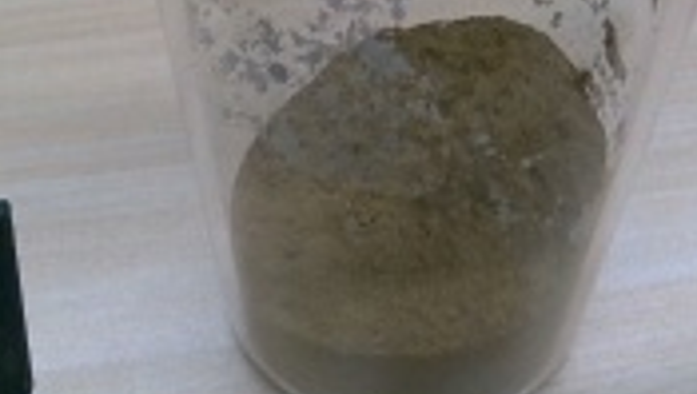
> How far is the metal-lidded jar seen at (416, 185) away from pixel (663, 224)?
3.8 inches
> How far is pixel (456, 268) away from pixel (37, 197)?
4.2 inches
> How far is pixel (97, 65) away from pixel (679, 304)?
5.7 inches
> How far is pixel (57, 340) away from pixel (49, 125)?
2.3 inches
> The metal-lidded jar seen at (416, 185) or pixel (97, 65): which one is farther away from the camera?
Pixel (97, 65) is the more distant one.
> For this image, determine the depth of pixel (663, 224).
It's roughly 7.2 inches from the lens.
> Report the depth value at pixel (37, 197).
The camera is 7.4 inches from pixel (37, 197).
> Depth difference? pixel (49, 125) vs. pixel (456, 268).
3.2 inches more distance.
